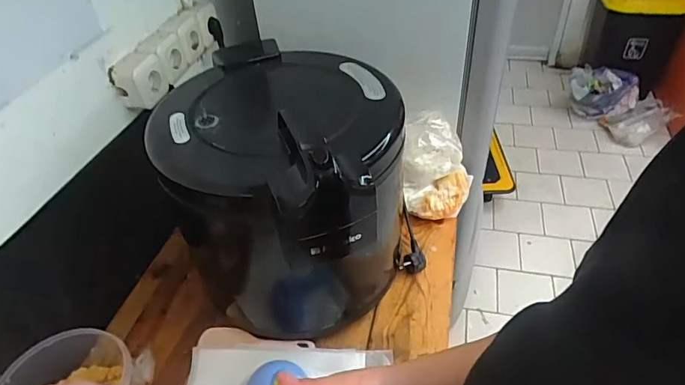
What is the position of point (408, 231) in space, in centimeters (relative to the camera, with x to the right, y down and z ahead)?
(13.1, 7.7, 90.9)

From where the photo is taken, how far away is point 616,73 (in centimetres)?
207.6

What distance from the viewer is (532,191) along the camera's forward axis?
1.92 meters

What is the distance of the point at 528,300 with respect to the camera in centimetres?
167.1

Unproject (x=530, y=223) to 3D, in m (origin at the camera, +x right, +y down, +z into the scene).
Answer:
(0.761, 0.125, 1.843)

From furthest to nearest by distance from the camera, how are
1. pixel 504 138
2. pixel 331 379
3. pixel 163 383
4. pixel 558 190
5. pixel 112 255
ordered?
pixel 504 138 > pixel 558 190 > pixel 112 255 > pixel 163 383 > pixel 331 379

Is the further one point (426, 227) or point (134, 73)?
point (426, 227)

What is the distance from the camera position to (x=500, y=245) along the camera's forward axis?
5.765 ft

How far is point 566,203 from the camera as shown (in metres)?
1.90

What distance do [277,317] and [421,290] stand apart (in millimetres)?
260

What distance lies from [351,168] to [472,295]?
1.21m

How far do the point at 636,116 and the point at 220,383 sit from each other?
217.5cm

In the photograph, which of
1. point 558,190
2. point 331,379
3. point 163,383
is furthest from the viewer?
point 558,190

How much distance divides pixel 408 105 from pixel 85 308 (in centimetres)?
90.0

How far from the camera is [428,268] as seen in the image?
34.06 inches

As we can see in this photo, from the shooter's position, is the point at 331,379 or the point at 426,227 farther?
the point at 426,227

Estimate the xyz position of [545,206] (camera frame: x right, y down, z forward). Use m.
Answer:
(0.844, 0.057, 1.890)

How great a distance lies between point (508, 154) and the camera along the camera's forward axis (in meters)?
2.15

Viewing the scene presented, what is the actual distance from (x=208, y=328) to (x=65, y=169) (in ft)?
1.13

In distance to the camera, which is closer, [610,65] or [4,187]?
[4,187]

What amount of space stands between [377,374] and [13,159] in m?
0.59

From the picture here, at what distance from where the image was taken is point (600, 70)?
2097mm

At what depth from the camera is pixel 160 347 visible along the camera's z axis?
78.0 cm
